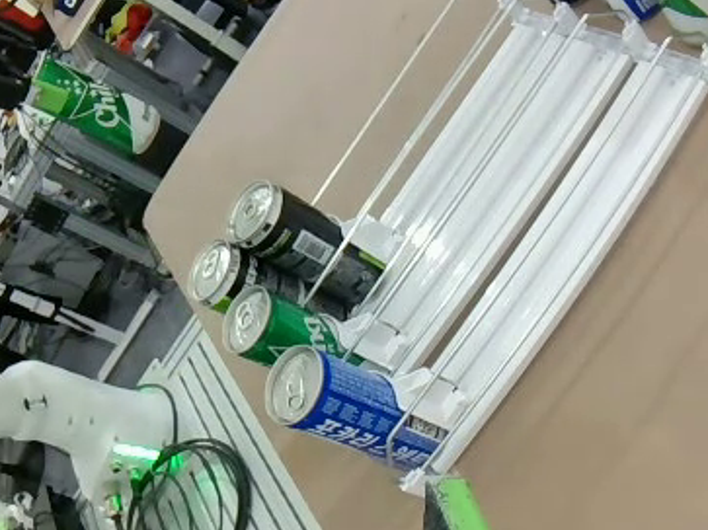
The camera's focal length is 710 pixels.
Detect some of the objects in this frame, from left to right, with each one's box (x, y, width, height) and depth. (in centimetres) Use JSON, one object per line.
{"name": "black soda can", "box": [228, 181, 156, 129], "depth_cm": 53.1}
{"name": "blue soda can", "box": [265, 347, 182, 125], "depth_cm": 41.9}

